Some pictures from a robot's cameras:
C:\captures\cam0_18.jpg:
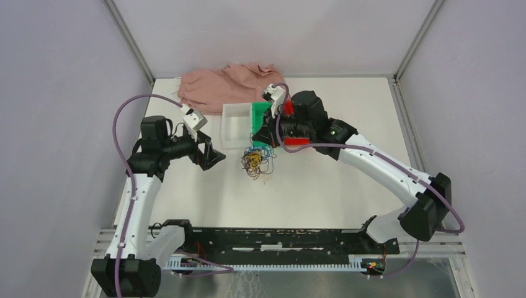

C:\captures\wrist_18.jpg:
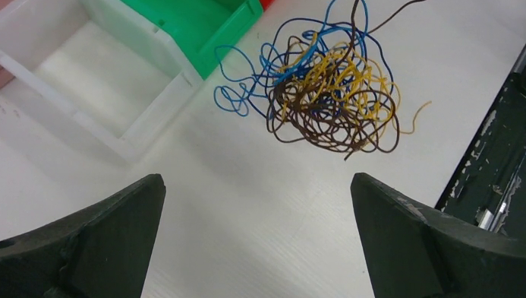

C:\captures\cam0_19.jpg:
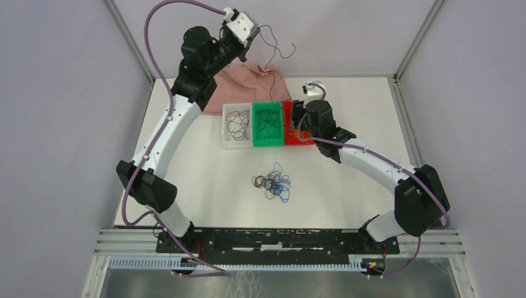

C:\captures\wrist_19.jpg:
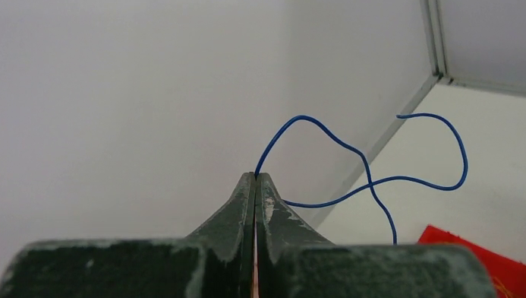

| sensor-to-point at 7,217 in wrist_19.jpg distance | 37 cm |
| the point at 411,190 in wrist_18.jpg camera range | 40 cm |
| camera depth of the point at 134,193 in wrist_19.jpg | 45 cm |
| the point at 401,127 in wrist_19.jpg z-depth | 76 cm |
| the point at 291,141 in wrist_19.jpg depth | 60 cm |
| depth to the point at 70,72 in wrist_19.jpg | 36 cm |
